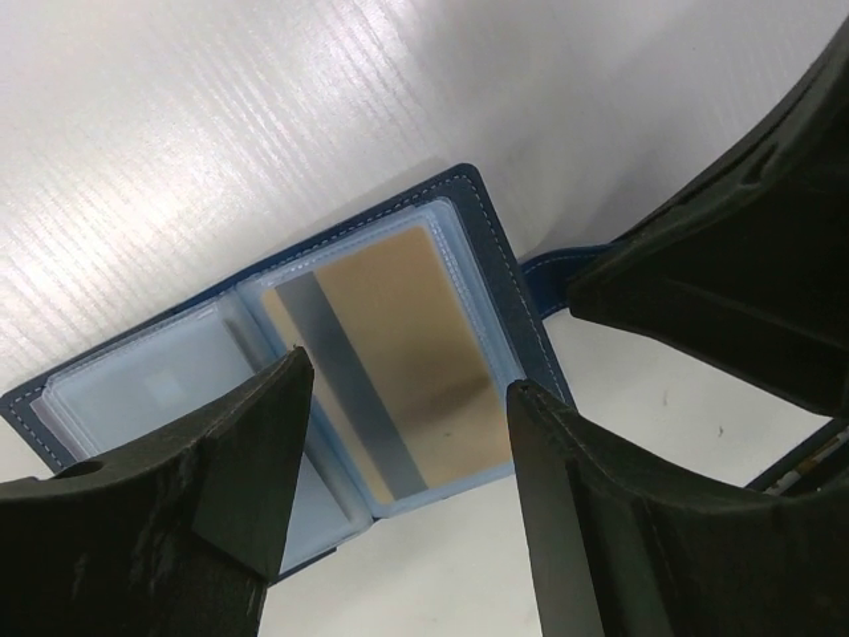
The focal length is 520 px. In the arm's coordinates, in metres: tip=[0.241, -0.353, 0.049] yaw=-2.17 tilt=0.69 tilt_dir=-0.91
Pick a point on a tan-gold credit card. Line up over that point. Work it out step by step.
Tan-gold credit card: at (407, 397)
Spot straight below the gripper: (397, 377)
Error right in the image: about 0.004 m
Error up in the image: about -0.007 m
Image right, in the arm's axes = (cos(yaw), sin(yaw)) = (cos(-2.17), sin(-2.17)) = (-0.564, -0.826)
Image up, in the arm's axes = (-sin(yaw), cos(yaw)) = (0.826, -0.564)
Move = error right * image right + error up * image up = 0.004 * (-0.564, -0.826) + (-0.007) * (0.826, -0.564) = (-0.008, 0.001) m
Target = tip + move = (0.241, -0.353) + (-0.008, 0.001) = (0.233, -0.352) m
Distance to move = sqrt((-0.008)^2 + 0.001^2) = 0.008 m
Lined up to begin with (within 0.02 m)? 0.008 < 0.02, so yes
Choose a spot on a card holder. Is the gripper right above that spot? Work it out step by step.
Card holder: at (407, 305)
Spot straight below the gripper: (397, 377)
Error right in the image: about 0.004 m
Error up in the image: about 0.023 m
Image right, in the arm's axes = (cos(yaw), sin(yaw)) = (cos(-2.17), sin(-2.17)) = (-0.564, -0.826)
Image up, in the arm's axes = (-sin(yaw), cos(yaw)) = (0.826, -0.564)
Move = error right * image right + error up * image up = 0.004 * (-0.564, -0.826) + 0.023 * (0.826, -0.564) = (0.017, -0.016) m
Target = tip + move = (0.241, -0.353) + (0.017, -0.016) = (0.258, -0.369) m
Distance to move = sqrt(0.017^2 + (-0.016)^2) = 0.023 m
Lined up (within 0.02 m)? 0.023 >= 0.02, so no
